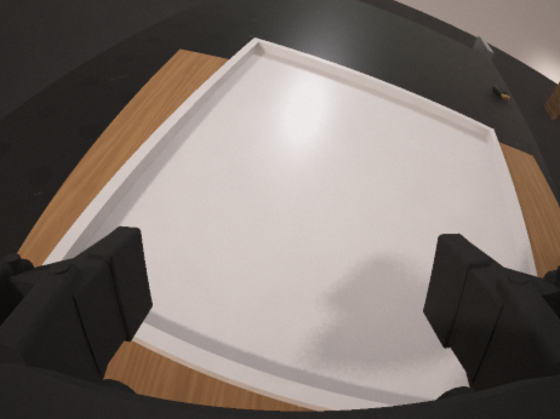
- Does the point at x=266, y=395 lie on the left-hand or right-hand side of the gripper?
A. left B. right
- A.
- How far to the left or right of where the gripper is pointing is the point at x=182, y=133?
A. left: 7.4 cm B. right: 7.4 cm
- A.
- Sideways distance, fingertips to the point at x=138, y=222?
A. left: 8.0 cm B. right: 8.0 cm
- A.
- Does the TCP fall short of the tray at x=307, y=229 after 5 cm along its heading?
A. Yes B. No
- A.
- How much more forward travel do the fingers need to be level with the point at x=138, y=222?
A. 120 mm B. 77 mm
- B.
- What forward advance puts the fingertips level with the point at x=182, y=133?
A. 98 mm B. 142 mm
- B.
